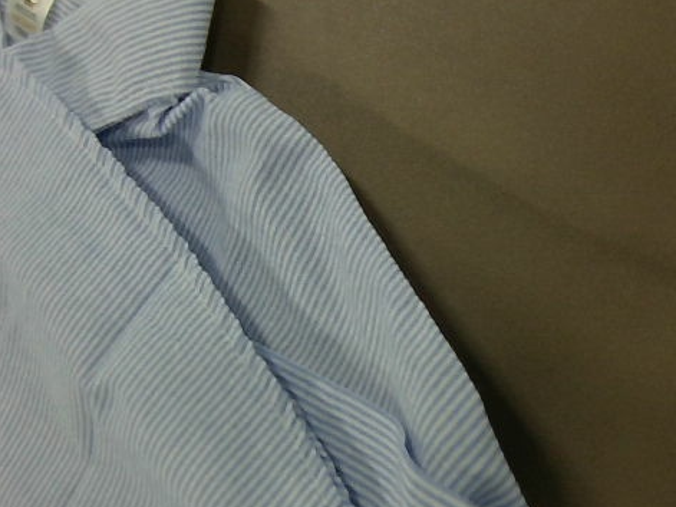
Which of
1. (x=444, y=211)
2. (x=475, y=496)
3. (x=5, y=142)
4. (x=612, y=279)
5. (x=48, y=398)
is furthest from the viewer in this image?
(x=5, y=142)

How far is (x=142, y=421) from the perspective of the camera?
0.659 feet

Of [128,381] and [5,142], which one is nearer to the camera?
[128,381]

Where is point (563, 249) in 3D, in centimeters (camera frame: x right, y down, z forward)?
(6.4, -0.1, 18.5)

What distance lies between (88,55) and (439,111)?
133mm

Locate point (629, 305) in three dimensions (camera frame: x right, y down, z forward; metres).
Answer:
(0.079, 0.014, 0.177)

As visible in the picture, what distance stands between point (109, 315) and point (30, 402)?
2.17 inches

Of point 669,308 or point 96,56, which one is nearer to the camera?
point 669,308

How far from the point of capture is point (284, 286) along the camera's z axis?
0.690ft

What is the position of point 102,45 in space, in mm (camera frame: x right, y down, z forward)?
(-84, -74, 244)

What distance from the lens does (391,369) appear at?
18.1 centimetres

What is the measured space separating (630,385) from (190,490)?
0.125 metres

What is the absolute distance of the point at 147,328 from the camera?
0.212 meters

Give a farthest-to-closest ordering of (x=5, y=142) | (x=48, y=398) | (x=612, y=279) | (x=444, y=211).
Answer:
(x=5, y=142) → (x=48, y=398) → (x=444, y=211) → (x=612, y=279)

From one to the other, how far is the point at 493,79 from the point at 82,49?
0.151 m

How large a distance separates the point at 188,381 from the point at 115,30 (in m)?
0.129

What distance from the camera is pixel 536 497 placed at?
0.181 m

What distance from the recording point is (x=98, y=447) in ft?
0.725

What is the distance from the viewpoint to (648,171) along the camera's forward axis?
17.9 cm

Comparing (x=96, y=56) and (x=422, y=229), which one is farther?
(x=96, y=56)

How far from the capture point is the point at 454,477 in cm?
15.7

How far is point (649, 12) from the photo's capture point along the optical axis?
18.3cm

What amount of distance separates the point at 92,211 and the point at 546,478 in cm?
17.0
